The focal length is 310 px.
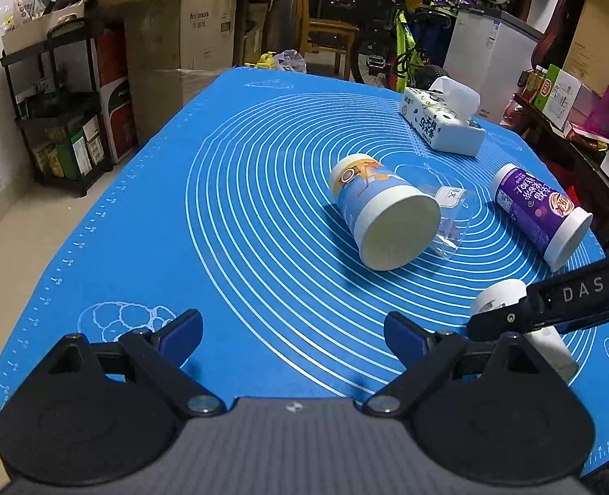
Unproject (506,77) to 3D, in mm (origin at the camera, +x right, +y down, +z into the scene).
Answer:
(976, -804, 1073)

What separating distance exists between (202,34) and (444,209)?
0.988 meters

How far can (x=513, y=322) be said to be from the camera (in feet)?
0.393

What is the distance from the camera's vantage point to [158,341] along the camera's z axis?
3.85 inches

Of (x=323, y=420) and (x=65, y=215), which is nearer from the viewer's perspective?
(x=323, y=420)

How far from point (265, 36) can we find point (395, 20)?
77.7cm

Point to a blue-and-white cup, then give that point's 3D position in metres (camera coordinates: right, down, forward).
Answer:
(381, 214), at (0.049, -0.021, 0.191)

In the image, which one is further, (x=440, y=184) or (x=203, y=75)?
(x=203, y=75)

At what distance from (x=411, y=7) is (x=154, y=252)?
8.556 ft

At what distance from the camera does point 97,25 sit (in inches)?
24.40

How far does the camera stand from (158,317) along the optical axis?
180 millimetres

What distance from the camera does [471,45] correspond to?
1212 mm

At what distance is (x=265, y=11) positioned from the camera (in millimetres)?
1319

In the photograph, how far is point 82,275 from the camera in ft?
0.615

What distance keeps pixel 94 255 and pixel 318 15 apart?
316.2 centimetres

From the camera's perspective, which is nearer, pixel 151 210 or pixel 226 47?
pixel 151 210

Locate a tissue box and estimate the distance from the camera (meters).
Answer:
(443, 120), 0.364 meters

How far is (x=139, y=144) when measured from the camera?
3.372 ft

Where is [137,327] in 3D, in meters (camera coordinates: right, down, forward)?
(-0.106, 0.051, 0.172)
